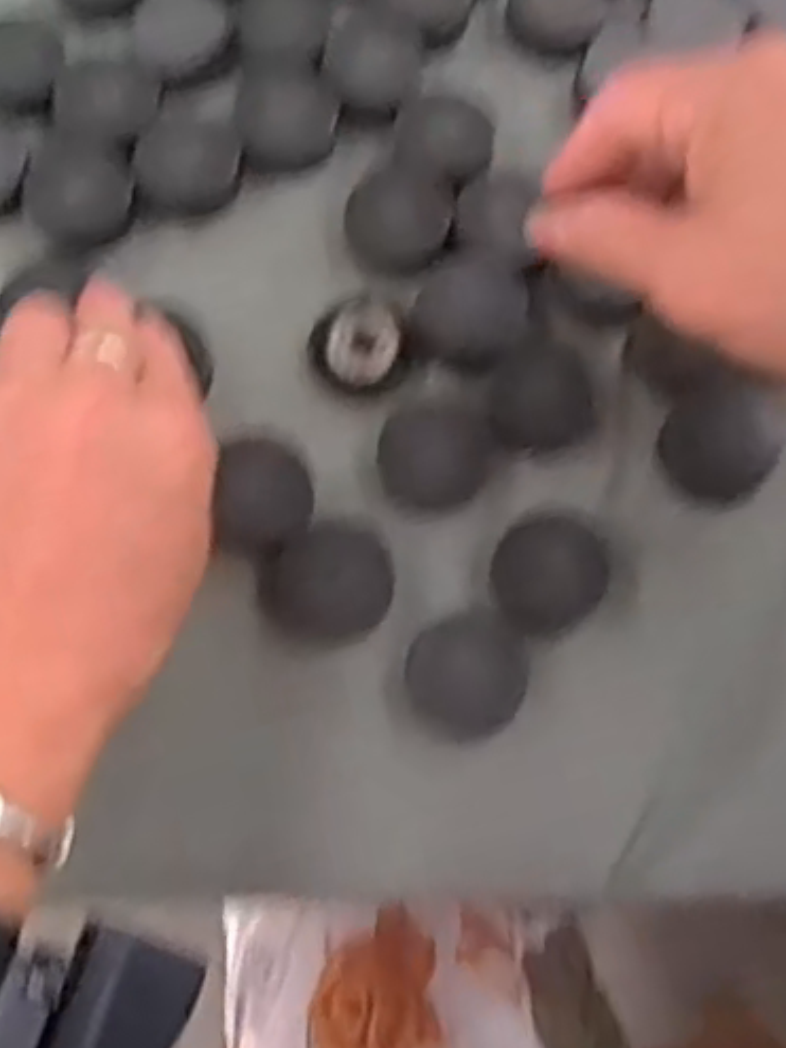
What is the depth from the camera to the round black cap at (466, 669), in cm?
33.6
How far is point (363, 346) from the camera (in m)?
0.361
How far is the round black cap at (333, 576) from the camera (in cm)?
34.1
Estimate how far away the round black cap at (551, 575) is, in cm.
34.1
